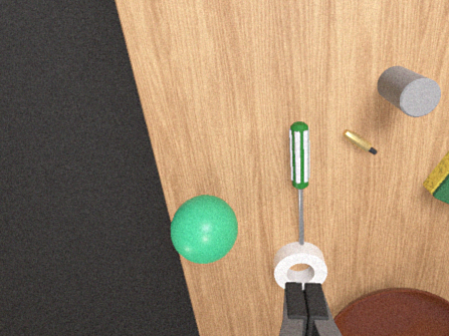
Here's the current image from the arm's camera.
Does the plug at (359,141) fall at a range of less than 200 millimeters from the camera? No
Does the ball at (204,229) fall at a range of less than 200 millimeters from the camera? No
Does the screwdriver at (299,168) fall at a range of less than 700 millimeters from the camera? Yes
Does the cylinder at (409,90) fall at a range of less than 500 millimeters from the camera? Yes
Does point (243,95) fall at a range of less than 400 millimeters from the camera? Yes
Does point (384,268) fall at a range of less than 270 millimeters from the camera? No
